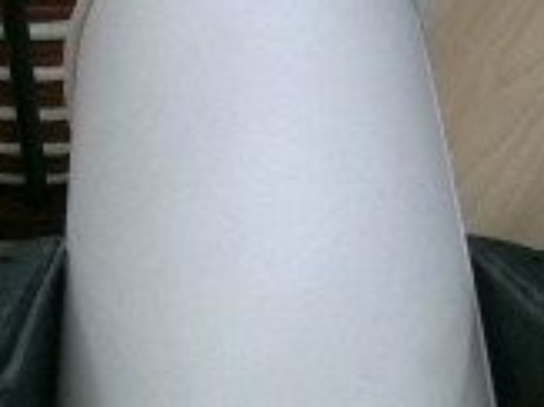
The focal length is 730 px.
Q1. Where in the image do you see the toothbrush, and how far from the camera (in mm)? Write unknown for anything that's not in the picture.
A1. unknown

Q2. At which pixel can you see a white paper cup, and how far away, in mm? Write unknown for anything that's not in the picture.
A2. (x=265, y=208), 73 millimetres

